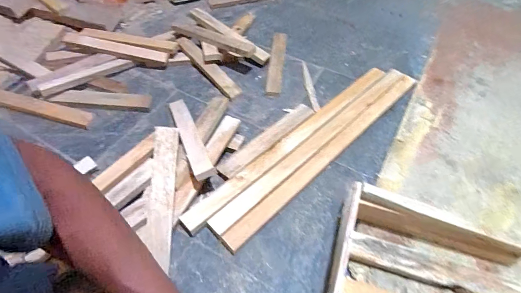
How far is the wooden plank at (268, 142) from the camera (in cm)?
69.1
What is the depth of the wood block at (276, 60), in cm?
87.6
